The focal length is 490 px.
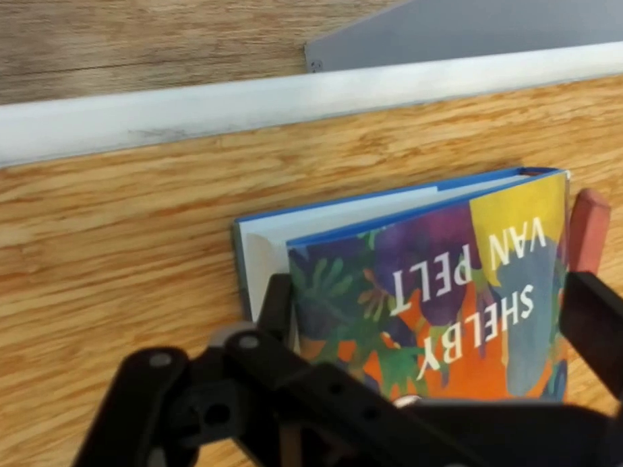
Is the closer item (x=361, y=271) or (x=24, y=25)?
(x=361, y=271)

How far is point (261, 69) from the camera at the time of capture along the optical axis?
0.935 meters

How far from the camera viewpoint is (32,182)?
15.7 centimetres

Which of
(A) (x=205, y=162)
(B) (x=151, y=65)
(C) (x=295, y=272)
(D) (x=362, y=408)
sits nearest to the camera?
(D) (x=362, y=408)

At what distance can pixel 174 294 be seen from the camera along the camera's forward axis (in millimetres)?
181

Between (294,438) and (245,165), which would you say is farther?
(245,165)

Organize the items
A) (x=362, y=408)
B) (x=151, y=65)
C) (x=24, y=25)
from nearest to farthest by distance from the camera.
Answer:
1. (x=362, y=408)
2. (x=24, y=25)
3. (x=151, y=65)

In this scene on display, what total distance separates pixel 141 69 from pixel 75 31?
0.350ft

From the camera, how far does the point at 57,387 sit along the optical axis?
6.65 inches

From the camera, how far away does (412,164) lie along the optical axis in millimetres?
219

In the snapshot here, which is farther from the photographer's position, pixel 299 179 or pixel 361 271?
pixel 299 179

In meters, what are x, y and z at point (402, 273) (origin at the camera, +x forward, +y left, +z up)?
(0.155, -0.029, -0.013)

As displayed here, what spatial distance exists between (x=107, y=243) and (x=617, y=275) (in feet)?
0.978

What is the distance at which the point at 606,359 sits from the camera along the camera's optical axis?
129 mm

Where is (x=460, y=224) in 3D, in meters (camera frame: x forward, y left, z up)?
(0.165, -0.051, 0.003)

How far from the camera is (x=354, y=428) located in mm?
81

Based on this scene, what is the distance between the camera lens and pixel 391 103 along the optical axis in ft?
0.704

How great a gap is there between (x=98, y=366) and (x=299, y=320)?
76 millimetres

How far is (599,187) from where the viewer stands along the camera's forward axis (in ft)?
0.933

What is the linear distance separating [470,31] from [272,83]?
46.1 cm

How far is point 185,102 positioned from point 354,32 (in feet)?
2.238

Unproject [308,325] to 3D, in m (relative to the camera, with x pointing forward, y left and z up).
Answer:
(0.147, 0.001, -0.027)

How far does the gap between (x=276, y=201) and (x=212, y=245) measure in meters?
0.030
